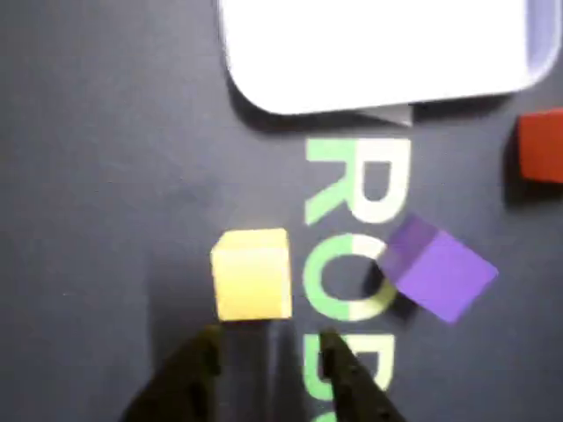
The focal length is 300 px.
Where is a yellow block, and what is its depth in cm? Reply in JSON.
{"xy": [252, 274], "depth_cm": 11.5}
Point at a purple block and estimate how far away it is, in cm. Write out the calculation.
Location: (439, 271)
Edges: (411, 301), (455, 239)
Span in pixels = √((455 − 411)² + (301 − 239)²) = 76 px
True span ≈ 2.9 cm
Distance = focal length × true span / span in pixels = 300 × 2.9 / 76 = 11.4 cm
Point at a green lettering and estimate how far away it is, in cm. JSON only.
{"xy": [356, 190], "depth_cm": 14.1}
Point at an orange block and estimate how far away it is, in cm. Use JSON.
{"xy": [538, 147], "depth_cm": 12.8}
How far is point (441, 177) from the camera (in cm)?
14.0
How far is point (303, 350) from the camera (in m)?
0.163
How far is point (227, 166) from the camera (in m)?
0.137
